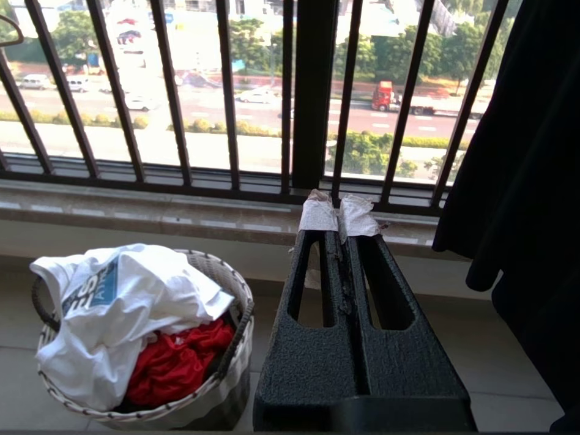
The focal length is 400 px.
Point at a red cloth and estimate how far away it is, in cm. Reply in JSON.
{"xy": [174, 360], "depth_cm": 65.2}
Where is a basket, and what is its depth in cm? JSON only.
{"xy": [210, 410], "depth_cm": 72.0}
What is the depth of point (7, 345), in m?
1.042
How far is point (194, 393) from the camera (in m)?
0.632
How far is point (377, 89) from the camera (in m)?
0.870
